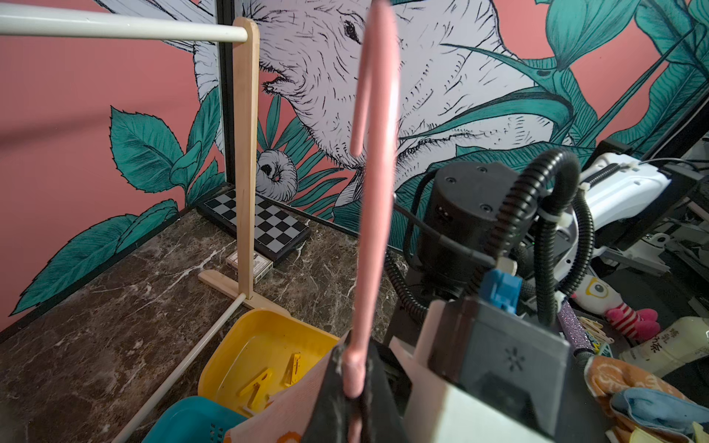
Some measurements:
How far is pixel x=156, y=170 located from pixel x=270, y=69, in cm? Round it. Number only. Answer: 38
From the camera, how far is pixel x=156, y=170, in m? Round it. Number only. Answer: 0.60
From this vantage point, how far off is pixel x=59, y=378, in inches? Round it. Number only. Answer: 14
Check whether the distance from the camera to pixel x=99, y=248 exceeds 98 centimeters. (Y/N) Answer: N
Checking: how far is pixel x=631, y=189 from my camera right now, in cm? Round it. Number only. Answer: 25
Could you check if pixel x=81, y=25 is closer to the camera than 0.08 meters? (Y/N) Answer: N
